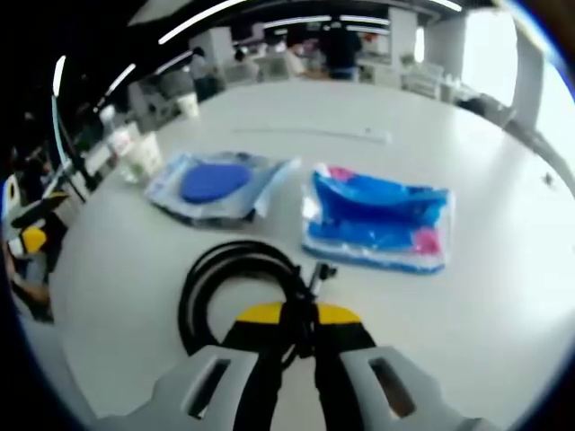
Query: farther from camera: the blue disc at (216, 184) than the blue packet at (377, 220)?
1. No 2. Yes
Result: 2. Yes
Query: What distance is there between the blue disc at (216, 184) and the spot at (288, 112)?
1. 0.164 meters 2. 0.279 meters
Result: 2. 0.279 meters
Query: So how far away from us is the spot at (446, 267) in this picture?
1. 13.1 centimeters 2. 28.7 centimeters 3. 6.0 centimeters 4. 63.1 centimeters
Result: 1. 13.1 centimeters
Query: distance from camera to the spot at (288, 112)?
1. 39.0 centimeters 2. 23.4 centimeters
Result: 1. 39.0 centimeters
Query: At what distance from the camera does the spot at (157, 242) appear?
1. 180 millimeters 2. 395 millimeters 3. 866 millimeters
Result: 1. 180 millimeters
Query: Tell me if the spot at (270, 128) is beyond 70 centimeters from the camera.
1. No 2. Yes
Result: 1. No
